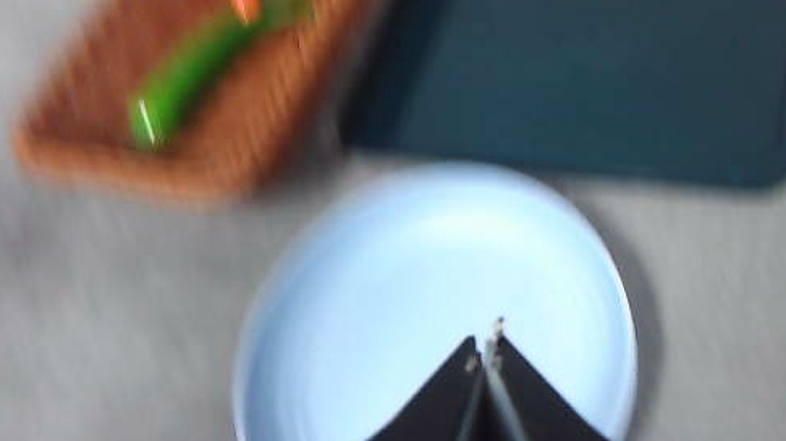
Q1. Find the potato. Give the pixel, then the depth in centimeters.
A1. This image doesn't seem to have a potato in it.

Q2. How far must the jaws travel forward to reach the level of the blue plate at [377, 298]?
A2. about 25.0 cm

